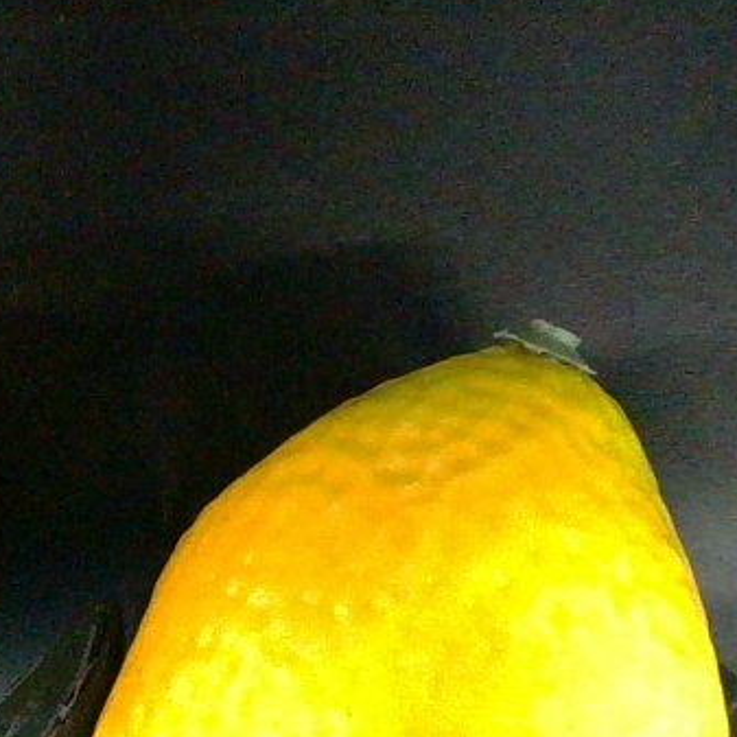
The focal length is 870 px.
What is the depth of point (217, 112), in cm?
12.1
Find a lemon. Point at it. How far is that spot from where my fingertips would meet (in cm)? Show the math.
Where the fingertips would meet: pixel (350, 630), depth ≈ 10.0 cm
Lemon: pixel (416, 709), depth ≈ 6.1 cm
Forward = object depth - fingertip depth = 6.1 - 10.0 = -3.9 cm
Right of the fingertips ≈ 0.2 cm
Down from the fingertips ≈ -0.3 cm
Distance = √(forward² + right² + down²) = √((-3.9)² + 0.2² + (-0.3)²) = 3.9 cm
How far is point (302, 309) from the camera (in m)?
0.12
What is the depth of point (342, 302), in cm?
12.0
